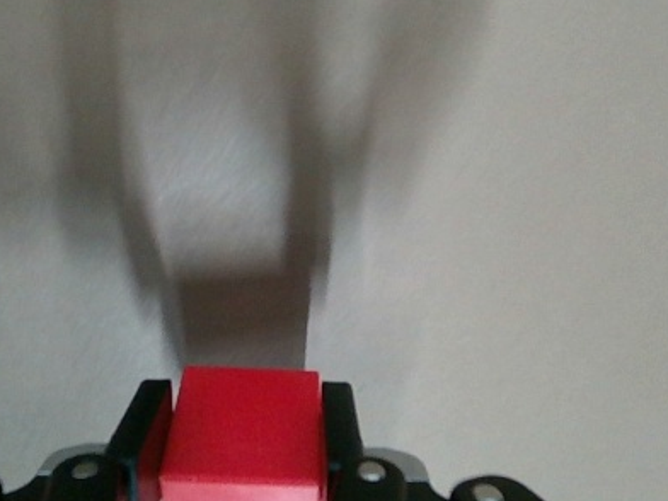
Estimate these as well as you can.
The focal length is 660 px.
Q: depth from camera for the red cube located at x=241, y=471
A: 0.141 m
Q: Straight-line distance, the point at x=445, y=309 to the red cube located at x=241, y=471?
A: 0.073 m
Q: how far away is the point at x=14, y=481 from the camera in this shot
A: 0.205 m
